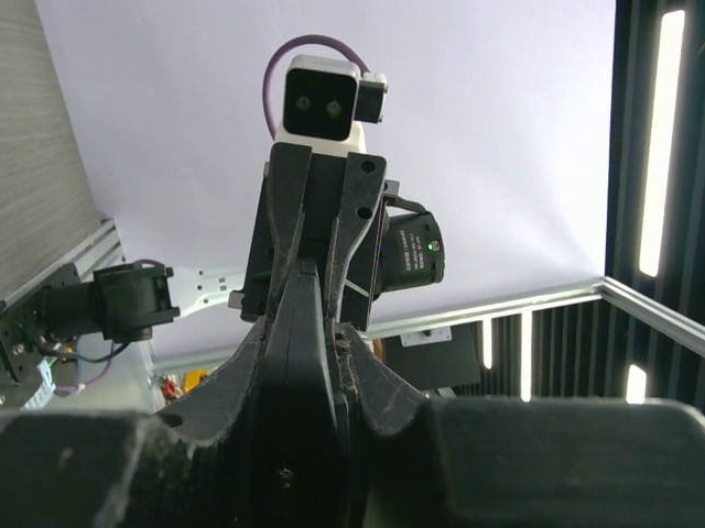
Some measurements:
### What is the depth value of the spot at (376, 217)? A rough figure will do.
11 in.

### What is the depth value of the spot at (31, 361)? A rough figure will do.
19 in.

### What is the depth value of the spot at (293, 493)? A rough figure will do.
3 in.

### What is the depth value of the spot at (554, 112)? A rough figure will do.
34 in.

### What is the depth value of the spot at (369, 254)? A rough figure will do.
10 in.

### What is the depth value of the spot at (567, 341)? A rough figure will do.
136 in.

